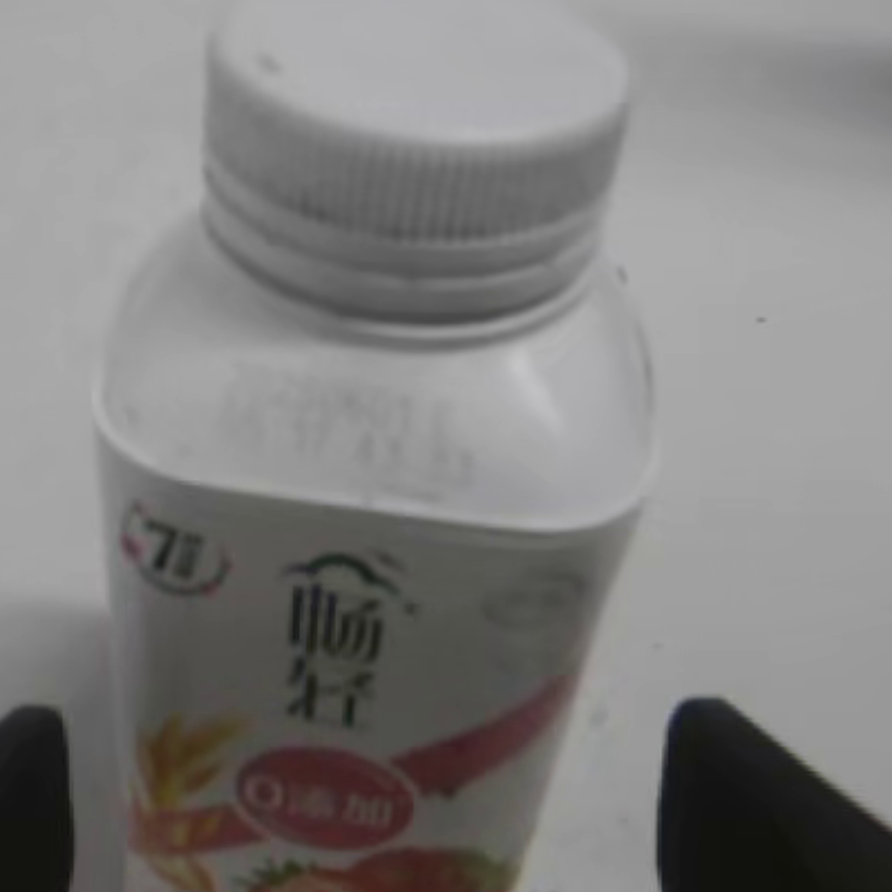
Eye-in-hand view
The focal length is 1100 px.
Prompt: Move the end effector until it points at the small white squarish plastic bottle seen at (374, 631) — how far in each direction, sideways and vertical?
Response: Right by 0.1 centimetres, up by 2.1 centimetres

